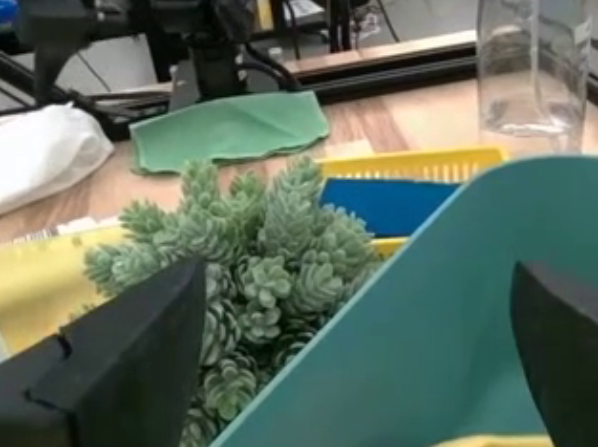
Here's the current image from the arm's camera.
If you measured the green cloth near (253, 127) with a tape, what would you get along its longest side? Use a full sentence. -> Based on the photo, the length of the green cloth near (253, 127) is estimated at 198 millimetres.
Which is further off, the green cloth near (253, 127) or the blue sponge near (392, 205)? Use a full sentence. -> Comparing how far the green cloth near (253, 127) and the blue sponge near (392, 205) are from the camera, the farther is the green cloth.
